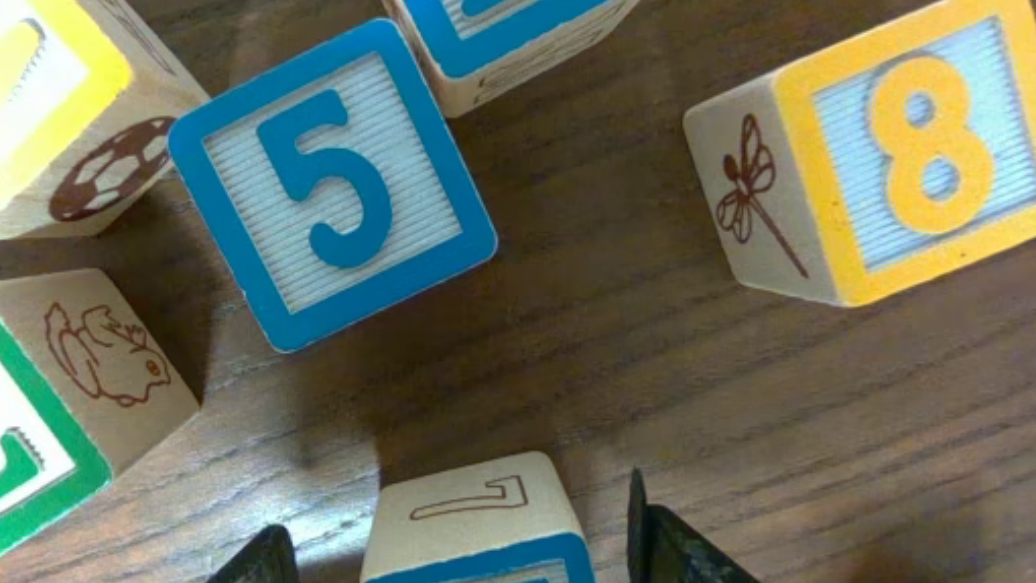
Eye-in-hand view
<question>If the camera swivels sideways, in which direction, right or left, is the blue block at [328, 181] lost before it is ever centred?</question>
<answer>right</answer>
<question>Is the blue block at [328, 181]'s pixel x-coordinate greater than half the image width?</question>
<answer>no</answer>
